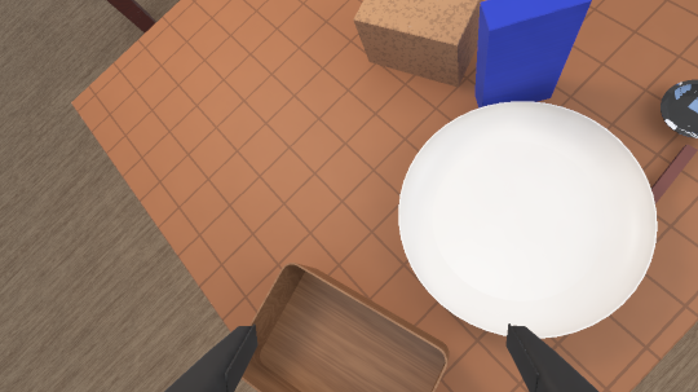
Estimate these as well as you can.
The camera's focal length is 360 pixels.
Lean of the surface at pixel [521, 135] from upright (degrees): 69
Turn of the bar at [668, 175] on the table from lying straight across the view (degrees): 47
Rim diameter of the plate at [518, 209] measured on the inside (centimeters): 22
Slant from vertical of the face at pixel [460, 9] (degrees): 90
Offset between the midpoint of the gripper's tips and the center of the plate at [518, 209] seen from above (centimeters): 13
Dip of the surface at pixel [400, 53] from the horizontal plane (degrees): 90
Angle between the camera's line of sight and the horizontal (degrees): 66
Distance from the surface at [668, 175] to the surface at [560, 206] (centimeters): 10
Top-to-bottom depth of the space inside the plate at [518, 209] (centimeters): 3
